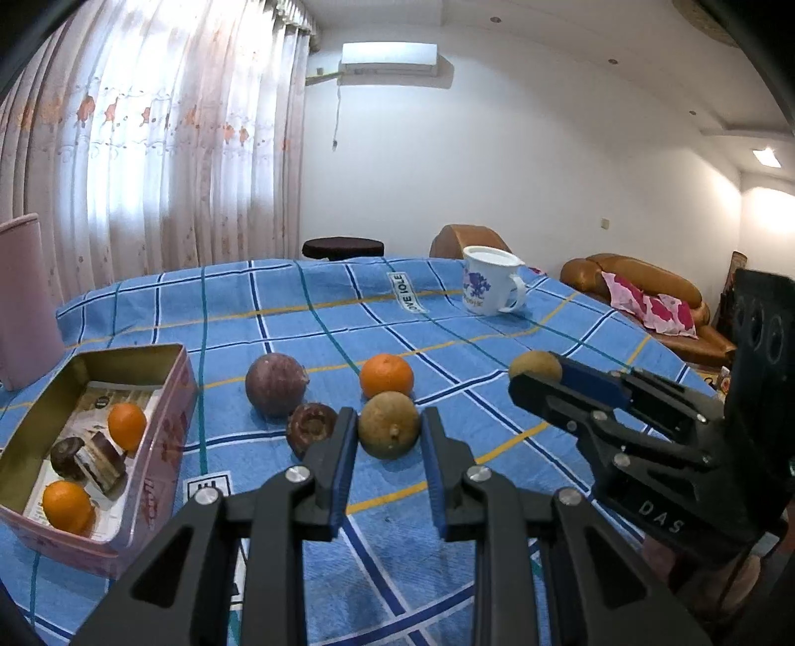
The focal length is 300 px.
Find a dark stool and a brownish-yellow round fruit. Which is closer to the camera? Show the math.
Dark stool: pixel (341, 247), depth ≈ 204.5 cm
Brownish-yellow round fruit: pixel (390, 418), depth ≈ 11.1 cm
Compare the depths: 11.1 < 204.5
Closer to the camera: brownish-yellow round fruit
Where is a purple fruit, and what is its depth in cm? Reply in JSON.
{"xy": [277, 380], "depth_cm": 21.3}
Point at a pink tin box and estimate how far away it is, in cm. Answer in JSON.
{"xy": [164, 366], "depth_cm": 23.1}
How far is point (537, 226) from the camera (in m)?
2.35
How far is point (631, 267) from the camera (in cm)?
206.0
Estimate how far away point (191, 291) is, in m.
0.38
